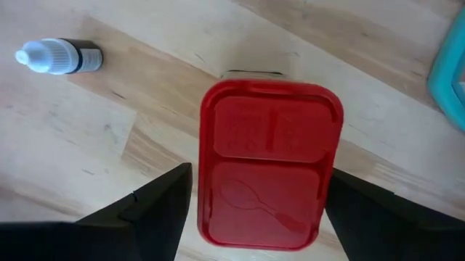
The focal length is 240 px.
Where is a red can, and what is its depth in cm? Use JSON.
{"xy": [268, 163], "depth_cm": 8.0}
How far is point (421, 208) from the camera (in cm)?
6.6
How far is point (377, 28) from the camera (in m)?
0.143
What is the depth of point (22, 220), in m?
0.186
